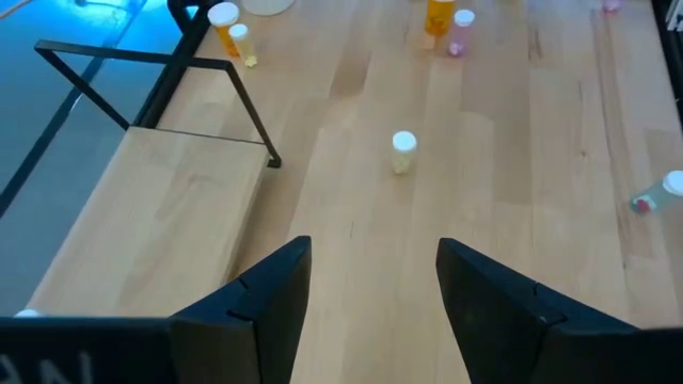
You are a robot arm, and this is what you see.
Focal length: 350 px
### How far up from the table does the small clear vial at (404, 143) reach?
It stands 0.062 m high.

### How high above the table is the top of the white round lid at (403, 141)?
Its top is 0.062 m up.

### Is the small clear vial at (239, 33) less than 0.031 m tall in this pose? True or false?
false

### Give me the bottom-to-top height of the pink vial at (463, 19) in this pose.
I'd say 0.064 m.

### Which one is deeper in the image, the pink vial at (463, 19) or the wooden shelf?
the pink vial

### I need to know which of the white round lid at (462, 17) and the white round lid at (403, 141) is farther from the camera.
The white round lid at (462, 17) is farther.

